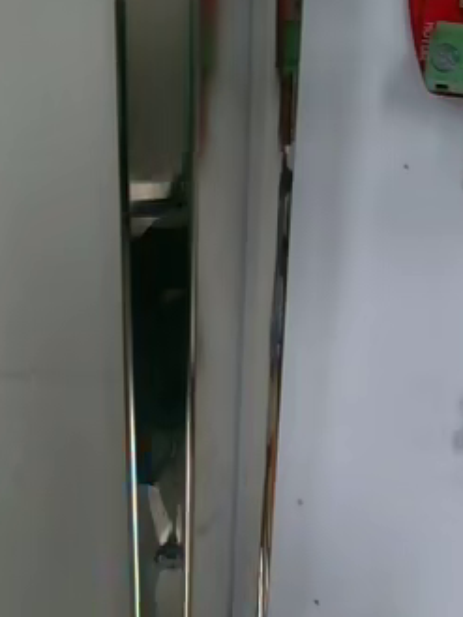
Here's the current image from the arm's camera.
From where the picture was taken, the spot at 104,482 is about 16.6 cm away.
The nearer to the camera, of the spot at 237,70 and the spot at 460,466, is the spot at 237,70.
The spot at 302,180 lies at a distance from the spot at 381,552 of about 8.2 cm.
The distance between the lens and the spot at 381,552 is 15.9 cm.
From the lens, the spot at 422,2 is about 11.8 cm away.
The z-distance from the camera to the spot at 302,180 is 13.3 cm.
